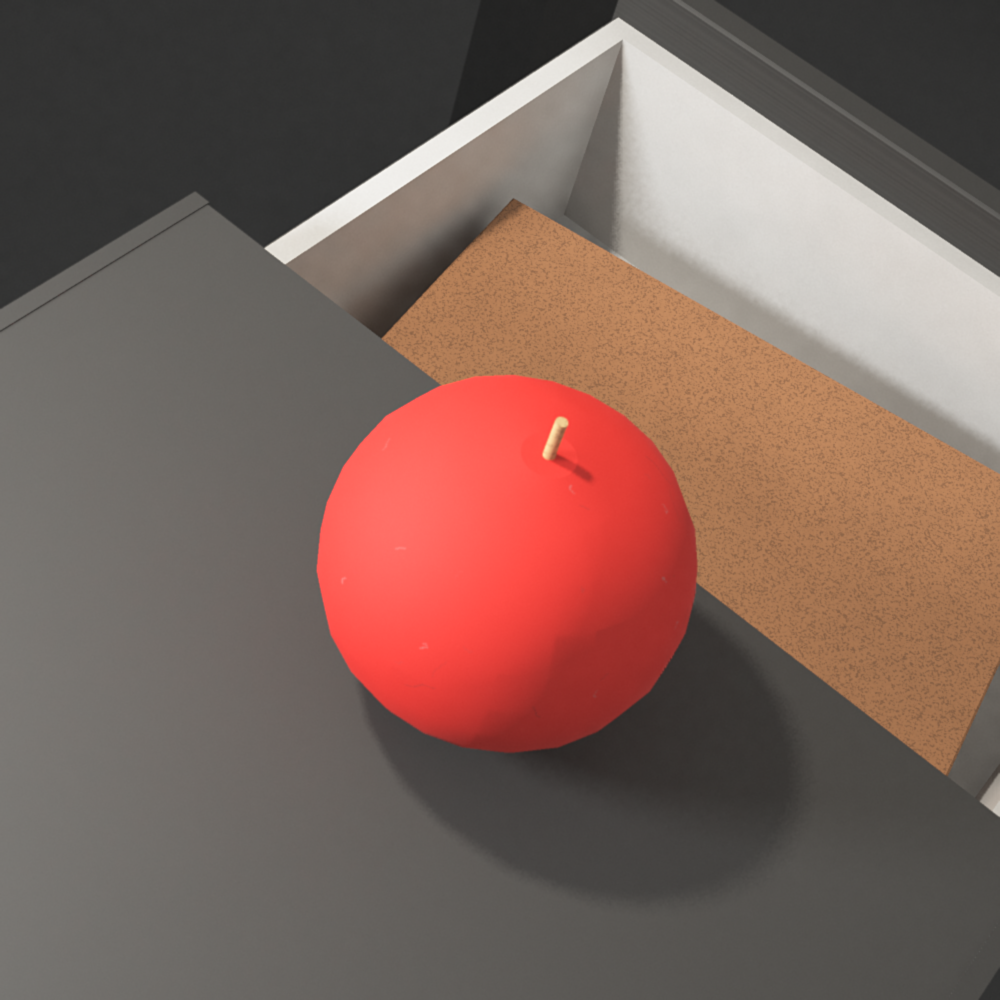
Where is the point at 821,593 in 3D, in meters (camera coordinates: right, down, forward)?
(0.094, 0.027, 0.520)

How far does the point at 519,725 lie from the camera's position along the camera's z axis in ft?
1.155

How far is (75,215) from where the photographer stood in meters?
2.036

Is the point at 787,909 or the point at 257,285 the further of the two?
the point at 257,285

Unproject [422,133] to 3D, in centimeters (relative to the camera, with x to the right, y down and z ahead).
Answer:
(-9.8, -46.3, 225.3)

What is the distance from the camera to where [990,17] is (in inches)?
106.17

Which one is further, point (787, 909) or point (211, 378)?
point (211, 378)

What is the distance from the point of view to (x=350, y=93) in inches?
89.33

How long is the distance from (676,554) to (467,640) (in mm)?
47

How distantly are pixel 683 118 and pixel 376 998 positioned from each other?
0.350 metres

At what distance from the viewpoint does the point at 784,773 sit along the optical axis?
1.324 feet

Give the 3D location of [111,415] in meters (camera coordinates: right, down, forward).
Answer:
(-0.092, -0.020, 0.423)

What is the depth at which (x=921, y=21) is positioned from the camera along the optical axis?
2.650 m

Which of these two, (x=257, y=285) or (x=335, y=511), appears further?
(x=257, y=285)

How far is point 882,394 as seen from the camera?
0.614 meters

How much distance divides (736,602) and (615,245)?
0.191 meters

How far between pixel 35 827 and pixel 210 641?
2.25 inches

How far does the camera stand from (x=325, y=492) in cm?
42.3

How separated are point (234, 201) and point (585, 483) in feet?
5.985

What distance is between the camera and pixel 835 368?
2.036 feet

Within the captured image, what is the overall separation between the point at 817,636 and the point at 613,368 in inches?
4.25

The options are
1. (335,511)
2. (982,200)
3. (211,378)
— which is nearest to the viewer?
(335,511)

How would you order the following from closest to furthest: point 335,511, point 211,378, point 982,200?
point 335,511
point 211,378
point 982,200
